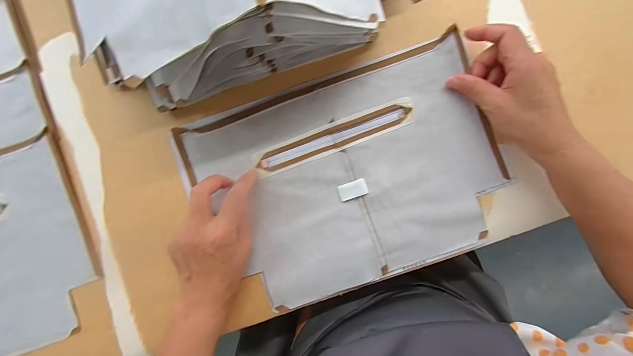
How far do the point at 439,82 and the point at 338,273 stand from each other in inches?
10.01

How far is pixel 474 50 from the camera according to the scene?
311 mm

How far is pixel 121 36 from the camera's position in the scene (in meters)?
0.226

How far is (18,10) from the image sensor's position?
318 mm

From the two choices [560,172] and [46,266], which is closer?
[560,172]

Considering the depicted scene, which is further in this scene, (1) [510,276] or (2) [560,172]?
(1) [510,276]

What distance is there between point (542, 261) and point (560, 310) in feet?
0.592

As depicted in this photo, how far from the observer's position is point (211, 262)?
265 millimetres

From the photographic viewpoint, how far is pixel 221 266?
10.64 inches

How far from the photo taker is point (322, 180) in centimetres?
31.6

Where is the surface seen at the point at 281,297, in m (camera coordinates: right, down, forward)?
(-0.041, 0.140, 0.313)

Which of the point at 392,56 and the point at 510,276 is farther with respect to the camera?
the point at 510,276

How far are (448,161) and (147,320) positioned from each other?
40.4cm

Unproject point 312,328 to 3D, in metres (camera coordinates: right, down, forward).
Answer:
(-0.005, 0.203, 0.360)

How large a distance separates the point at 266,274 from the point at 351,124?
203mm

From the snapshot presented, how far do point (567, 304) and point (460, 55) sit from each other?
116.1 centimetres

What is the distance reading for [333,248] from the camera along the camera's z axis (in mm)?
312

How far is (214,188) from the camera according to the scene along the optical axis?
28.1 centimetres

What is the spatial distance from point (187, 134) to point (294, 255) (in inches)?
7.49

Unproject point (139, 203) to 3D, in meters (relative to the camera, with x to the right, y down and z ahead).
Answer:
(-0.215, 0.031, 0.323)

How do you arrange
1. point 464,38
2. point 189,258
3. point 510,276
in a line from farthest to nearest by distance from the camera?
point 510,276, point 464,38, point 189,258

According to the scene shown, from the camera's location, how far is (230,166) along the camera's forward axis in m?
0.316

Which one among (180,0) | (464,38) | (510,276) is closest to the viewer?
(180,0)
